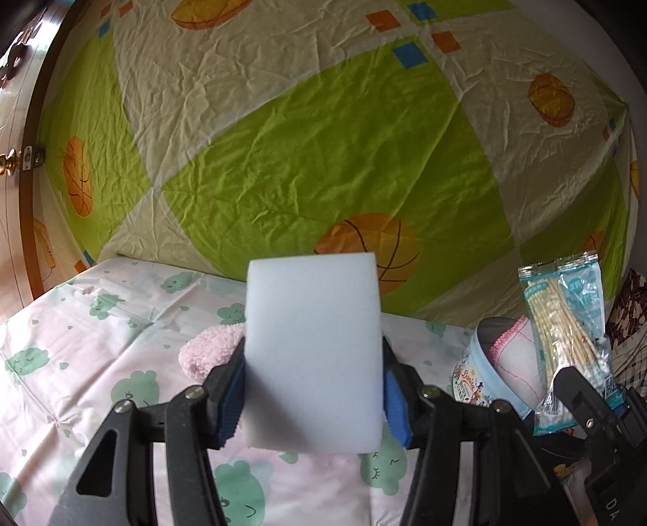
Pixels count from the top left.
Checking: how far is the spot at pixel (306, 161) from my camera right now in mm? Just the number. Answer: 289
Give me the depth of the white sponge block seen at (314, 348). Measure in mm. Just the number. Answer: 95
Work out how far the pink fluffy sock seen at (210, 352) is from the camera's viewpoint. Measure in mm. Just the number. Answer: 179
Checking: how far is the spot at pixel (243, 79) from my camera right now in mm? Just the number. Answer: 251
